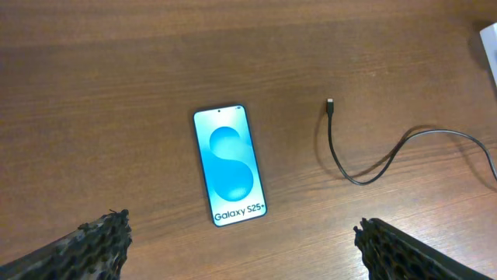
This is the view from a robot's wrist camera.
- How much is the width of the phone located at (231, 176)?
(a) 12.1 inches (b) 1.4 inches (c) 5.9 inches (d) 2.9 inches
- (d) 2.9 inches
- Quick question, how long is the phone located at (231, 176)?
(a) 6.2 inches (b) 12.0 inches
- (a) 6.2 inches
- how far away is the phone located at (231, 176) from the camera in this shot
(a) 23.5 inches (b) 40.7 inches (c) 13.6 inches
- (c) 13.6 inches
